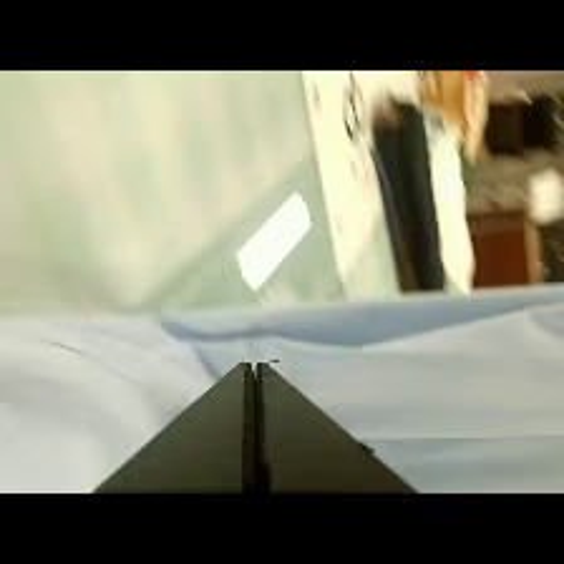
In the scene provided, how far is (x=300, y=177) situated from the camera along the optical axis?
61.6 cm

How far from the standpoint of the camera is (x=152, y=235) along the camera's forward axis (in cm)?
39.5

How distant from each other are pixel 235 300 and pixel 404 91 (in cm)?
64.6

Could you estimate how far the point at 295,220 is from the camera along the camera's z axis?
0.60m

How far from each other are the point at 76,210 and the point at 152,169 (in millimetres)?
75

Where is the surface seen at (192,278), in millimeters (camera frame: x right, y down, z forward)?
(-51, -10, 440)

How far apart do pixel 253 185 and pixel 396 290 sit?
483 mm

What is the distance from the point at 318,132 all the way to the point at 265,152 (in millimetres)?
135

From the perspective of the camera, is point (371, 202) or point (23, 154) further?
point (371, 202)

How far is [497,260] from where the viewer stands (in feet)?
13.57

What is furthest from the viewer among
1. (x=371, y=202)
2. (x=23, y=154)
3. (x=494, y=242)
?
(x=494, y=242)

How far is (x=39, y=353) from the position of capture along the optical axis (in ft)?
1.03

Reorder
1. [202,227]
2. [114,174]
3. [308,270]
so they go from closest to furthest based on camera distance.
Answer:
[114,174], [202,227], [308,270]

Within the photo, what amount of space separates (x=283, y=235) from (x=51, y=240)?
0.967 feet

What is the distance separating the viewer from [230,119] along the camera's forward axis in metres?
0.48

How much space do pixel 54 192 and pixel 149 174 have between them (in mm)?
85

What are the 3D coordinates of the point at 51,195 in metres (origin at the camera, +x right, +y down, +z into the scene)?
(-0.110, -0.051, 0.316)

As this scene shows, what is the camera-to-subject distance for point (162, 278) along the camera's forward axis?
40.8 cm

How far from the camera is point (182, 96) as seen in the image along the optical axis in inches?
16.60

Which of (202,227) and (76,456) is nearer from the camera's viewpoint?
(76,456)

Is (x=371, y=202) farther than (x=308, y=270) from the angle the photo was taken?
Yes

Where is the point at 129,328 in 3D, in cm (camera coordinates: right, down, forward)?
(-8.3, 2.3, 37.7)

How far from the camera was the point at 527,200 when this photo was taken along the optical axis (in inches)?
156.62
